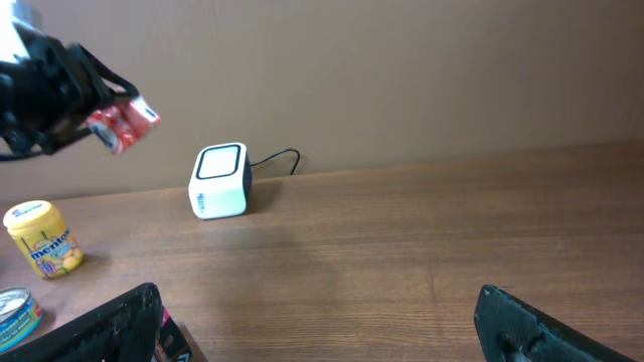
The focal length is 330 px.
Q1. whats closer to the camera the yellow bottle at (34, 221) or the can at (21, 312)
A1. The nearer one is the can.

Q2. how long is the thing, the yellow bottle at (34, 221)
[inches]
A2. It comes to about 4.3 in.

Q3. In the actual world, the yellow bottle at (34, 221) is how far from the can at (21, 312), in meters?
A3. That's roughly 0.119 m.

